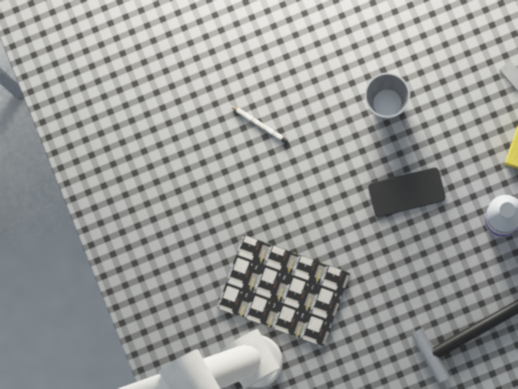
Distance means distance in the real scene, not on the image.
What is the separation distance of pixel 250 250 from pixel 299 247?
9.8 centimetres

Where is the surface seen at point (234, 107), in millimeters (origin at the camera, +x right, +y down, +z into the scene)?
(-49, -174, 4003)

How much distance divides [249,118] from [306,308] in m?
0.396

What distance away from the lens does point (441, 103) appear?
3.983 metres

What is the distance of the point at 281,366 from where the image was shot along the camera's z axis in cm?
391.3

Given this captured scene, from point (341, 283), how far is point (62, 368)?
0.947m

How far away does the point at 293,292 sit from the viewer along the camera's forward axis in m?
3.950

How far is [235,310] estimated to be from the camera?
3.954 meters

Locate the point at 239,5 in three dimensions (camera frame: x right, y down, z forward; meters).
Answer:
(-0.038, -0.381, 4.033)

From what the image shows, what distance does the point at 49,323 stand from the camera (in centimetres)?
464.2

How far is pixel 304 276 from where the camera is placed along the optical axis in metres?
3.952

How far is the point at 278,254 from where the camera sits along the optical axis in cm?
396.1

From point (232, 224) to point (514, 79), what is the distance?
0.628 m

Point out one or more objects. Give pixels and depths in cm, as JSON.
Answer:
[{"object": "bottle", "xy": [502, 216], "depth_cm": 378.1}, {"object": "phone", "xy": [406, 192], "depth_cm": 395.9}]

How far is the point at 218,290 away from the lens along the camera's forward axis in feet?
13.024
